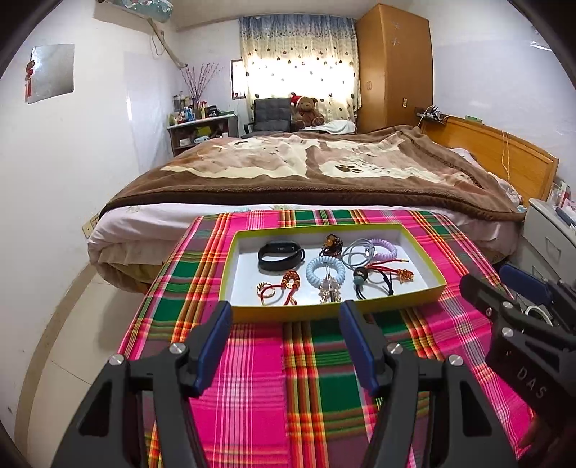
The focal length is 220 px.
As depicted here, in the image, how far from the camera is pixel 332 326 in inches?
9.11

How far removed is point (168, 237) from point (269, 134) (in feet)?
5.387

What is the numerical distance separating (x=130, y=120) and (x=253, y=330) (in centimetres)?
203.6

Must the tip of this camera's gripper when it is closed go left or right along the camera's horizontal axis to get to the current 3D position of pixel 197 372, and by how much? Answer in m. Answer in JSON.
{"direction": "left", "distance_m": 0.031}

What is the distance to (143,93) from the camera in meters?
1.360

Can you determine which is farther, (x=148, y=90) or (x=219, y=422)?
(x=148, y=90)

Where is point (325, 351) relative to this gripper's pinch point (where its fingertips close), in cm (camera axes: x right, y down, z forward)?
(4.2, 7.2, 7.7)

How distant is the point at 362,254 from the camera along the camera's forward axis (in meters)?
0.331

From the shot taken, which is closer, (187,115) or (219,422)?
(219,422)

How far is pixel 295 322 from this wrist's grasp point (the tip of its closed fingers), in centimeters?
12.0

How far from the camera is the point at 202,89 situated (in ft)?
6.775

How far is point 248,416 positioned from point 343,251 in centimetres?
26.7

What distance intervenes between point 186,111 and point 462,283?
9.111 feet

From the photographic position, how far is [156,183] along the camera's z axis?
0.649 metres

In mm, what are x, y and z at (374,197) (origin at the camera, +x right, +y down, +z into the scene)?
(247, -138, 564)

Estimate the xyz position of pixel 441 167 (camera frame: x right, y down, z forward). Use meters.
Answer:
(0.901, -0.461, 0.975)

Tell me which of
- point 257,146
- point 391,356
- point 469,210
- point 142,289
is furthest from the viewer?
point 257,146

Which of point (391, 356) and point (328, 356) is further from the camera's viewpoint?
point (328, 356)

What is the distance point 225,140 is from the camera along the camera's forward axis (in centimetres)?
161.2

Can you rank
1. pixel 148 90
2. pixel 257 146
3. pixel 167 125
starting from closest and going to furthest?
pixel 257 146, pixel 148 90, pixel 167 125

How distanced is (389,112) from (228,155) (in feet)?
5.092

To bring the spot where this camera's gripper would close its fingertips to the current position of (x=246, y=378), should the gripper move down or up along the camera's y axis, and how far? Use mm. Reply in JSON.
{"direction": "down", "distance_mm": 91}

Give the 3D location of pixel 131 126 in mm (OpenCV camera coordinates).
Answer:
(-1309, -1032, 1343)

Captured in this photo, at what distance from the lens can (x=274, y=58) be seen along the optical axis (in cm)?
189.6

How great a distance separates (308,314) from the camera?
23.0 centimetres

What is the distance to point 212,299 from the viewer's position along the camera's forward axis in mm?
269

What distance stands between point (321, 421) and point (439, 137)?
6.996 feet
